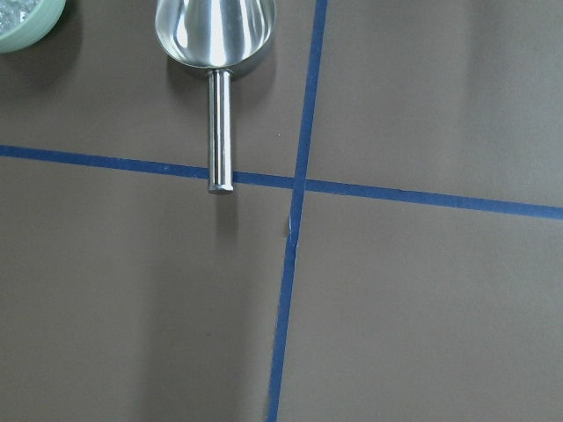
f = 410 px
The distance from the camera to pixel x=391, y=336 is 34.4cm.
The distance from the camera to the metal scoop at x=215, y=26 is 33.7cm.
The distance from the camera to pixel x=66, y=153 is 36.1cm.
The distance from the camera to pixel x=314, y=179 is 35.2cm.
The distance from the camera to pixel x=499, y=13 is 35.3cm.
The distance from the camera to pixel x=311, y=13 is 35.9cm.
